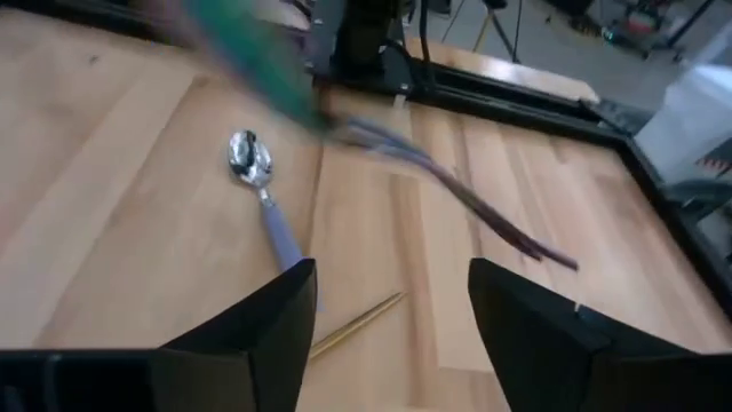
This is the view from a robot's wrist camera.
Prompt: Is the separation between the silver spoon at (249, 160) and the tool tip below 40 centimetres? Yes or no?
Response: yes

